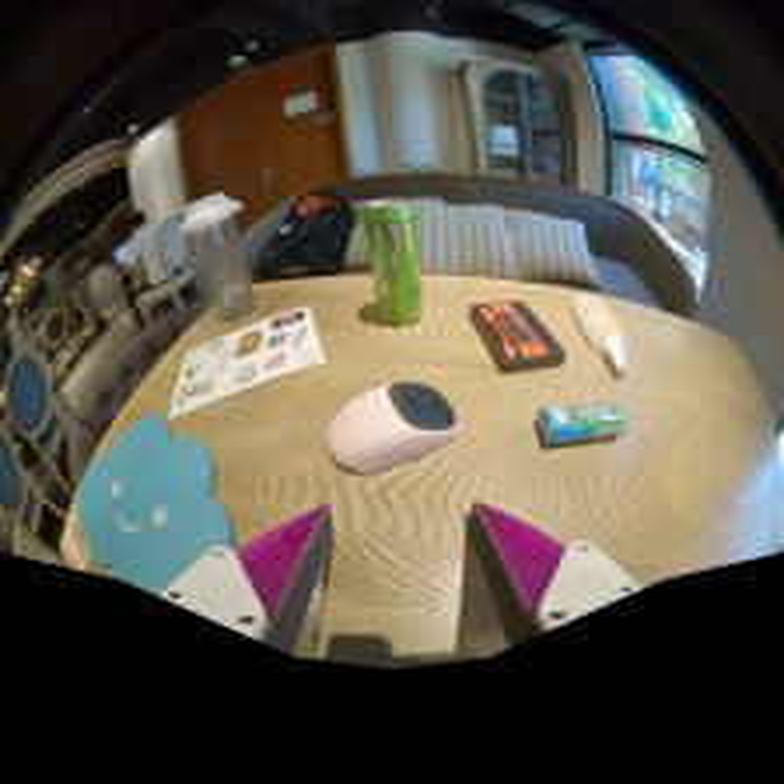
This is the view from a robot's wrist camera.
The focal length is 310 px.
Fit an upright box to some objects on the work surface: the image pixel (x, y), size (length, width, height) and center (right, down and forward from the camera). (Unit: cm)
- green gum pack: [558, 425], [9.3, 2.7, 2.2], [16.3, 3.1, 22.4] cm
- pink computer mouse: [400, 421], [10.2, 5.1, 3.6], [0.0, 2.8, 24.0] cm

